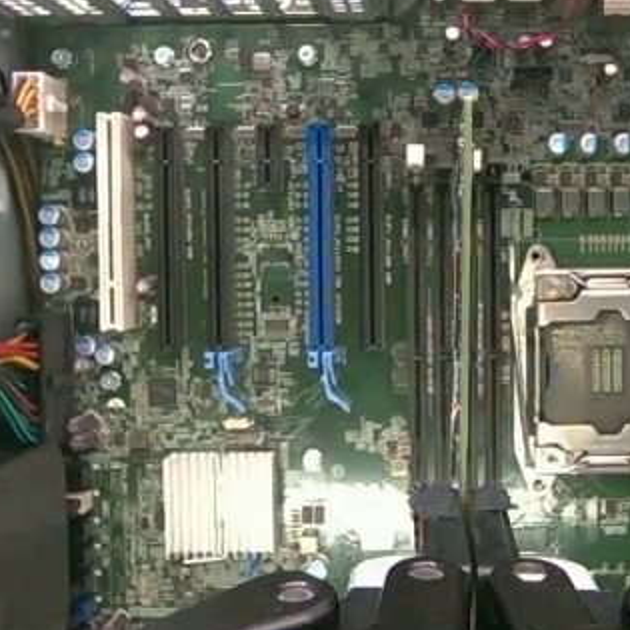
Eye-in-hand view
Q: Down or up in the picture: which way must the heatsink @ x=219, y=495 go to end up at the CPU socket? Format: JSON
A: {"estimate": "up"}
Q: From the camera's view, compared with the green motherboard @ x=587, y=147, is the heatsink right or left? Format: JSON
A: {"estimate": "left"}
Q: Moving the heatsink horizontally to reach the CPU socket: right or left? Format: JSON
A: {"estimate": "right"}
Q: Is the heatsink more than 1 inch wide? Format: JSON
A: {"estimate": true}
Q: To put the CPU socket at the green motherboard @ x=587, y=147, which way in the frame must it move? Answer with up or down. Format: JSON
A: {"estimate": "up"}
